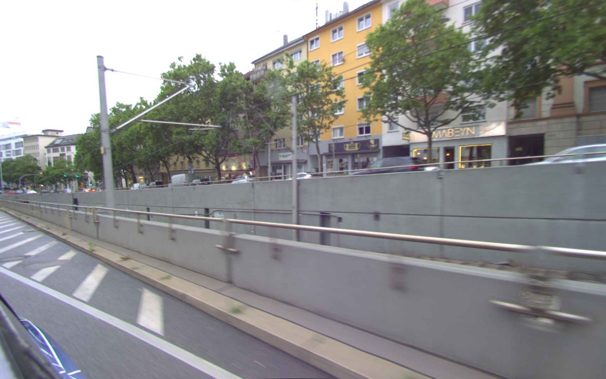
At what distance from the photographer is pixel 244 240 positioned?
59.2 feet

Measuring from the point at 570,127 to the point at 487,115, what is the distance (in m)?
5.43

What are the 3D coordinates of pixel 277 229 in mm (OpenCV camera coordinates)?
(-1053, 2002, 15992)

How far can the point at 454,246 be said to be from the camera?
10223 millimetres

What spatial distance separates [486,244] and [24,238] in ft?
50.8

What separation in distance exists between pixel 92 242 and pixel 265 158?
128 feet

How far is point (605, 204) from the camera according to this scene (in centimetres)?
777

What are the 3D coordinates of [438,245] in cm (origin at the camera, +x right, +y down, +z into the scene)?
(471, 186, 1059)

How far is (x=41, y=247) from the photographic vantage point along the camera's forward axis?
29.2 ft

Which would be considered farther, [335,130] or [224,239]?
[335,130]

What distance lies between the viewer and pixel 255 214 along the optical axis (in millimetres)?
17235

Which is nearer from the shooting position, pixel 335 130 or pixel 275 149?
pixel 335 130

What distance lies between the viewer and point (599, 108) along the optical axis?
21.1 m

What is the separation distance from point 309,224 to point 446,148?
19.7m

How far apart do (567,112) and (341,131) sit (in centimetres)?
2044

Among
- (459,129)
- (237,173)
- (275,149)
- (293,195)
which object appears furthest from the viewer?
(237,173)

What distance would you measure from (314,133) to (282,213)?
1921cm

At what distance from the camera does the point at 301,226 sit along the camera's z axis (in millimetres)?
14813

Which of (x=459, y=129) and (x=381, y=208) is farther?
(x=459, y=129)

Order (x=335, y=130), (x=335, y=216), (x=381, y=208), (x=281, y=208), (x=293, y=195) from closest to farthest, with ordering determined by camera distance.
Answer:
(x=381, y=208) → (x=335, y=216) → (x=293, y=195) → (x=281, y=208) → (x=335, y=130)

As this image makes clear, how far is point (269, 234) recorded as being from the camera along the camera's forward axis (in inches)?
645

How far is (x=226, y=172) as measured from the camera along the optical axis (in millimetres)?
55336

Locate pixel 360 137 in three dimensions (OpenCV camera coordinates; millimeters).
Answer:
(6846, -5416, 34694)
